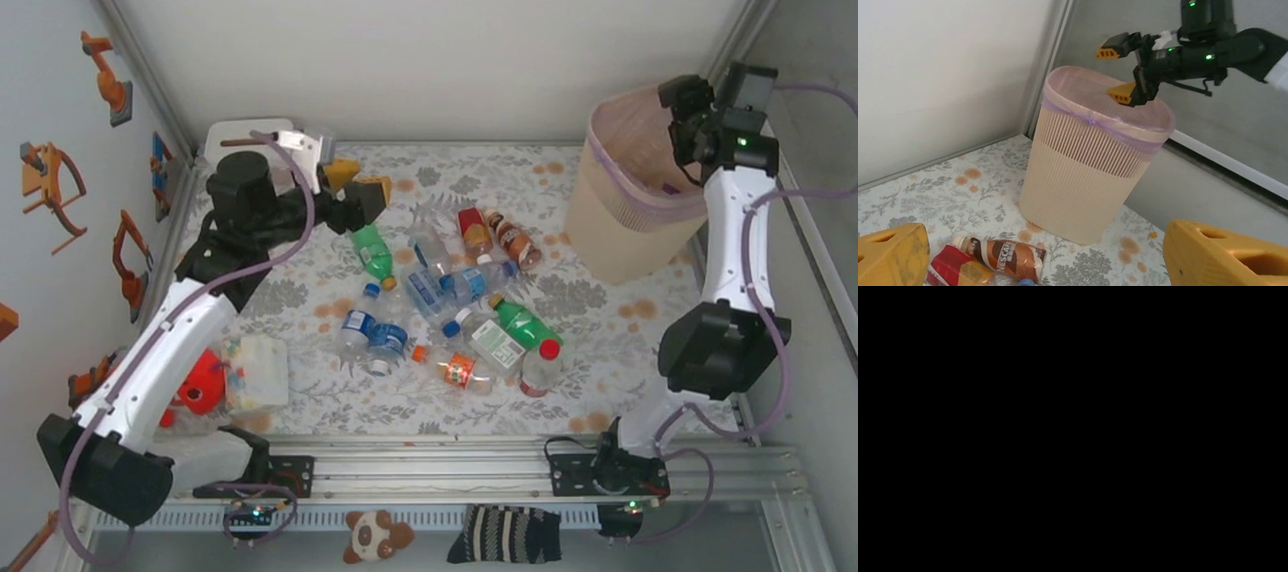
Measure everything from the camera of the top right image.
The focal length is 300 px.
The red-labelled bottle at (960, 277) is positioned to the gripper's left.
The Euclidean distance from the gripper fingertips to the brown-labelled bottle at (1006, 255) is 44.8 cm.
Looking down the gripper's axis, the fingertips are behind the red-labelled bottle at (960, 277) by 23.2 cm.
To face the red-labelled bottle at (960, 277) head-on, the arm should shift in its camera frame down.
